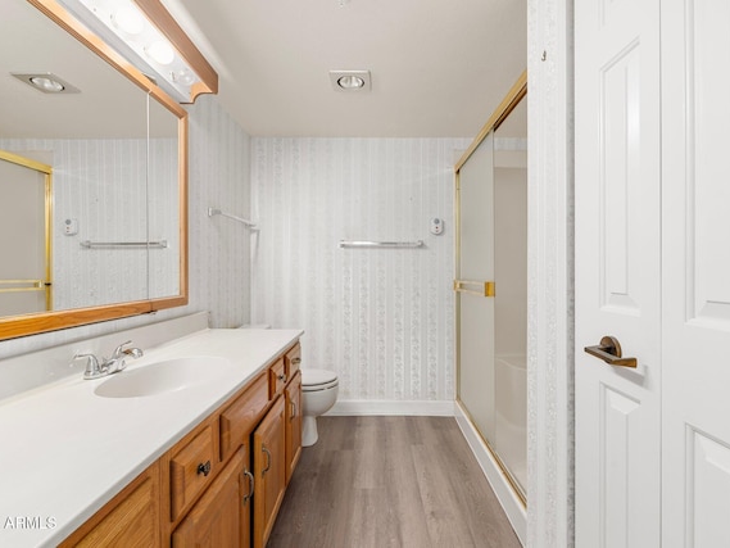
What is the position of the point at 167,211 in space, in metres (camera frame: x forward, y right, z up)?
(1.73, -0.94, 0.30)

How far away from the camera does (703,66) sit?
61 centimetres

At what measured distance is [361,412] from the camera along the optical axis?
9.39ft

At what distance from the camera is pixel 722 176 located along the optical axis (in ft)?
1.90

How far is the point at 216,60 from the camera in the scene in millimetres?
1872

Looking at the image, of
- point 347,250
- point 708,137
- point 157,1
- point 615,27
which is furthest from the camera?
point 347,250

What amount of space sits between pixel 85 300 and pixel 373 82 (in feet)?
5.75

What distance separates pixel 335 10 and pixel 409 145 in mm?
1456

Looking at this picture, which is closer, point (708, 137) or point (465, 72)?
point (708, 137)

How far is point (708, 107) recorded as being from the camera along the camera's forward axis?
0.60 m

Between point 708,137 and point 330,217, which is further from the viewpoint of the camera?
point 330,217

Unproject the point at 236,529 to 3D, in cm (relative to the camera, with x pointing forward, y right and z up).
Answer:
(111, -39, -79)

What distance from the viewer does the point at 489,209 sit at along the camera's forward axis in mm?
2035

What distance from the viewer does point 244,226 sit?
9.04 feet

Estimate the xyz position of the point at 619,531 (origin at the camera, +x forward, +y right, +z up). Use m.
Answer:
(0.82, 0.60, -0.60)

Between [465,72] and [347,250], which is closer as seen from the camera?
[465,72]

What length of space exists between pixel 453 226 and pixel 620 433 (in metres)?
2.18

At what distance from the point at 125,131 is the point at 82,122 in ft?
0.66

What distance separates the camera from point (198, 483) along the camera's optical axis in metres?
0.87

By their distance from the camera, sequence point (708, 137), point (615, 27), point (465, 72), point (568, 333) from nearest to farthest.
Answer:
point (708, 137), point (615, 27), point (568, 333), point (465, 72)

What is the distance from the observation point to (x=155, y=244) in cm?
165

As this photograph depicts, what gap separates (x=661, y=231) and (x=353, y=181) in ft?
7.80

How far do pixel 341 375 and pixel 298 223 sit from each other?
1.27m
